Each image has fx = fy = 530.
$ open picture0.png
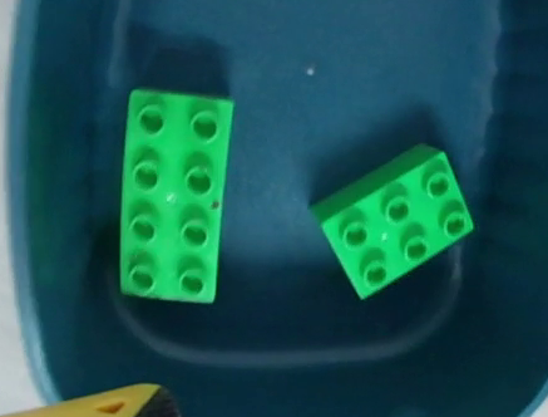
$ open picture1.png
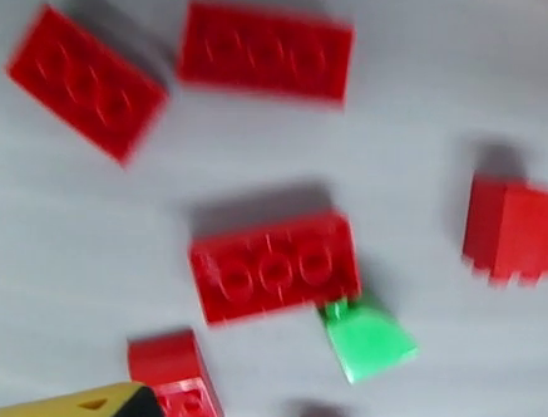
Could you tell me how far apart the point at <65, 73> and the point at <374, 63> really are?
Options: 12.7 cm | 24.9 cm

12.7 cm

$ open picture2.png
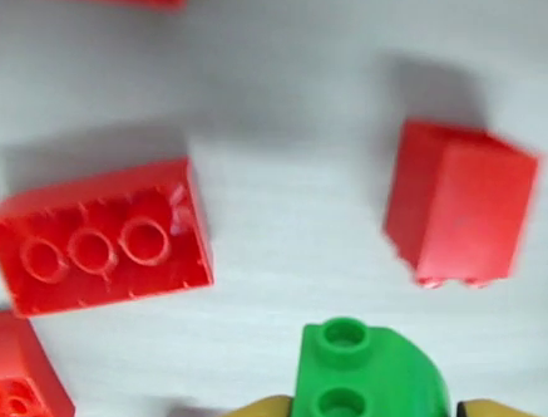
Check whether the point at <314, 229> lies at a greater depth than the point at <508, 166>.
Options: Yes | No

Yes

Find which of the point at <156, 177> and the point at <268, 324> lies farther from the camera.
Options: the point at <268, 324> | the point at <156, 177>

the point at <268, 324>

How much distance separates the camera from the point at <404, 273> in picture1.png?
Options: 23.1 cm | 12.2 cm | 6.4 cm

23.1 cm

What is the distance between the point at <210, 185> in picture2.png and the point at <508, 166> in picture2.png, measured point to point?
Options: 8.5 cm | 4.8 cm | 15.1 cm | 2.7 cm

8.5 cm

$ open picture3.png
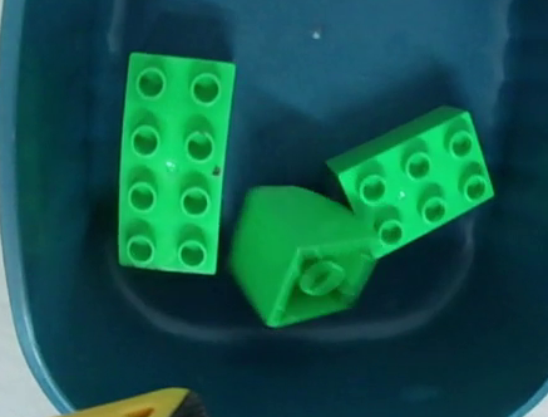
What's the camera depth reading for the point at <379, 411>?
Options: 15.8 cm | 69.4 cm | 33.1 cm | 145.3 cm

15.8 cm

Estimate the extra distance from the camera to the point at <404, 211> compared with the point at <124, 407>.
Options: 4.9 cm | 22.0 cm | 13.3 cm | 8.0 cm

8.0 cm

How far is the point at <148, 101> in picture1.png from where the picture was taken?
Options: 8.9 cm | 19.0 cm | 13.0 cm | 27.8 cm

19.0 cm

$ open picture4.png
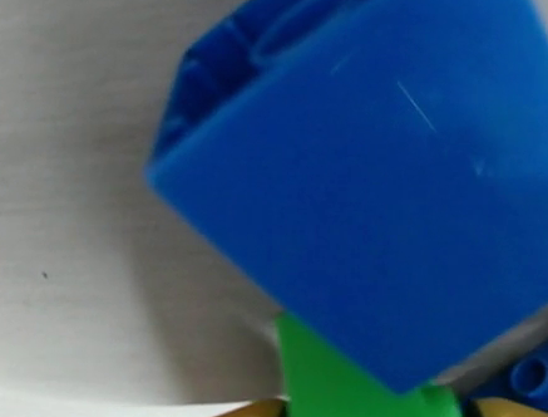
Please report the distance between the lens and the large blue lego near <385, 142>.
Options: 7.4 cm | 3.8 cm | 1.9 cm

3.8 cm

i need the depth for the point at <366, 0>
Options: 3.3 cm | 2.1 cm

3.3 cm

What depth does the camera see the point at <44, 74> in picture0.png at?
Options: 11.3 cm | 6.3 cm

11.3 cm

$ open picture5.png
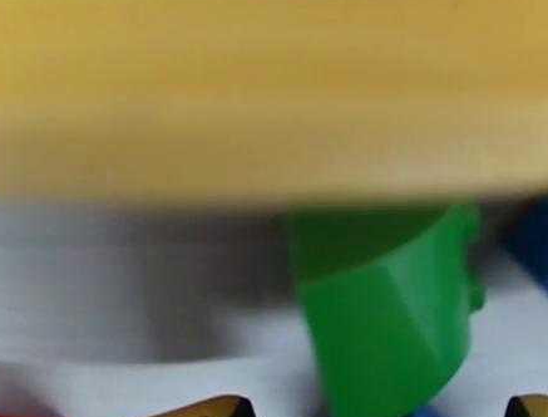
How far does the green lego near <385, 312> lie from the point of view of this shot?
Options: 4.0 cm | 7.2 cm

7.2 cm

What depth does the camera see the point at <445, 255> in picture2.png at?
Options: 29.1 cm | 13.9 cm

13.9 cm

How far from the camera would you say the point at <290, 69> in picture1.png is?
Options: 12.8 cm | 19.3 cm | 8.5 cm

19.3 cm

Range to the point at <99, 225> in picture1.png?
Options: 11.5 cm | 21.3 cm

21.3 cm

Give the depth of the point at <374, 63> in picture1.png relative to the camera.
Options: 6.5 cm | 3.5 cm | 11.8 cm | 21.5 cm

21.5 cm

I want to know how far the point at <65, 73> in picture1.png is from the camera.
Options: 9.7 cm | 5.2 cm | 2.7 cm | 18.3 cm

18.3 cm

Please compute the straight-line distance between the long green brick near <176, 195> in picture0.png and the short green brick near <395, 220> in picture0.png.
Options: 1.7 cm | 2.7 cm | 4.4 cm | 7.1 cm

7.1 cm

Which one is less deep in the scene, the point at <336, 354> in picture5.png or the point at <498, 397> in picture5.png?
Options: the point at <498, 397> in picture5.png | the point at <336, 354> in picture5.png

the point at <336, 354> in picture5.png

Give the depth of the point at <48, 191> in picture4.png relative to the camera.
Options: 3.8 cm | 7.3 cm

7.3 cm

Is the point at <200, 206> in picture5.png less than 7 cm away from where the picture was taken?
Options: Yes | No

No

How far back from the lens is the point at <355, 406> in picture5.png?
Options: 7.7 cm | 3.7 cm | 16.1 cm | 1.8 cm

7.7 cm

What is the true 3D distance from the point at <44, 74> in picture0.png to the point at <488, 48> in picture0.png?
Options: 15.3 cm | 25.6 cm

15.3 cm

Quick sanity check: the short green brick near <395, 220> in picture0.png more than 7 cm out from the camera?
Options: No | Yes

Yes

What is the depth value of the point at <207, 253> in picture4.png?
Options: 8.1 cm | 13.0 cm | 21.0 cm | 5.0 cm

8.1 cm

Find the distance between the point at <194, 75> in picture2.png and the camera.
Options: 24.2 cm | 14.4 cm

14.4 cm

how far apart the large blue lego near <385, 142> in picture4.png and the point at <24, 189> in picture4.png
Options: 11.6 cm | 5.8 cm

5.8 cm

